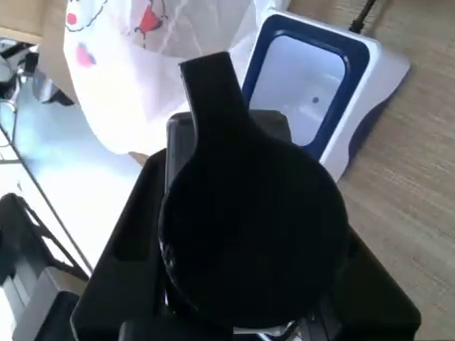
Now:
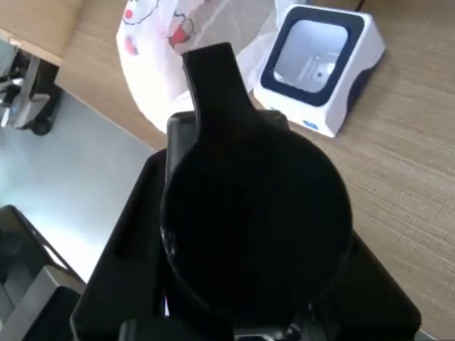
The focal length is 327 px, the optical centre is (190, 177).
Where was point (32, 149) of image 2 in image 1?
[54, 104]
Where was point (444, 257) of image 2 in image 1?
out of view
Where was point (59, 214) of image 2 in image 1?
[89, 169]
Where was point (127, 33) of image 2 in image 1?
[77, 40]
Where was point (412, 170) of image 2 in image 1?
[436, 250]
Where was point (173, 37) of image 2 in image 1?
[142, 25]
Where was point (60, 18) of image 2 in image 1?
out of view
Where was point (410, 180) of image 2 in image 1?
[432, 263]
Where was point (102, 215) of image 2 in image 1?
[128, 170]
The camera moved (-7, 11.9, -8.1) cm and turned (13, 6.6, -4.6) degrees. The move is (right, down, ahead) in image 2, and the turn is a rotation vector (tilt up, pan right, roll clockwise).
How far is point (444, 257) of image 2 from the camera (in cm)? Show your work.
In image 1: out of view, so can't triangulate
Depth by eye ≈ 27.6 cm
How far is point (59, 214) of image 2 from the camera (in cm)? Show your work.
In image 1: (89, 169)
Lens distortion: small
With the camera's turn undone = (89, 169) rotated by (-13, -6.6, 4.6) degrees = (42, 235)
Disparity in y = 235 - 214 = 21 px
Pixels from centre = 235 - 177 = 58 px
Depth = (focal length × move down - pixels from centre × move ahead) / disparity = (327 × 11.9 - 58 × (-8.1)) / 21 = (3891.3 - (-469.8)) / 21 = 4361.1 / 21 = 207.7 cm
